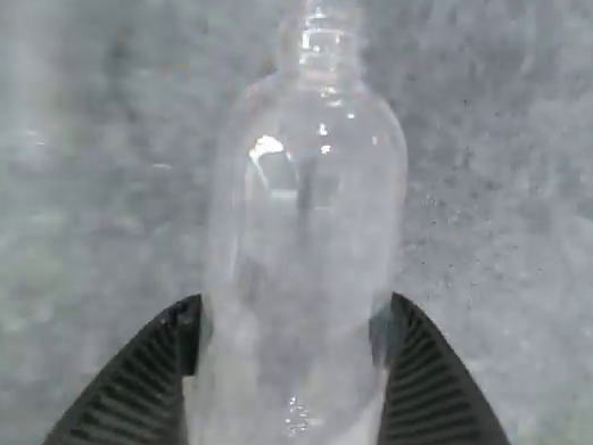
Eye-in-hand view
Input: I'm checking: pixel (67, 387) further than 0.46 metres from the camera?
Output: nope
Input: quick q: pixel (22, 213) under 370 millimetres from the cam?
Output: yep
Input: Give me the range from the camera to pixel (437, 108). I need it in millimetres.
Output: approx. 202 millimetres
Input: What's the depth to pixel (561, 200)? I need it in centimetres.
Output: approx. 22 centimetres
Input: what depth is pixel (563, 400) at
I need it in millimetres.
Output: approx. 240 millimetres
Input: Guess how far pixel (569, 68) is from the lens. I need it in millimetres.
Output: approx. 208 millimetres
